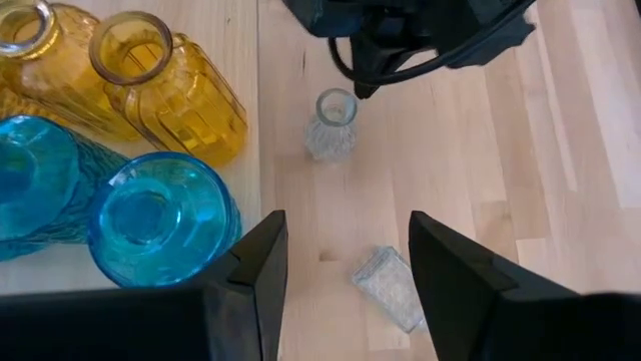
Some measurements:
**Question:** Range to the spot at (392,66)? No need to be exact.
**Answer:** 10 inches

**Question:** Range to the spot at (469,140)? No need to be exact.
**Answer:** 16 inches

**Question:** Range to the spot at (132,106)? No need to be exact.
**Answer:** 6 inches

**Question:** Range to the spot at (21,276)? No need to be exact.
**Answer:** 9 inches

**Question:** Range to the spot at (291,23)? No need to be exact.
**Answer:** 17 inches

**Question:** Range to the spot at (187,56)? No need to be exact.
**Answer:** 6 inches

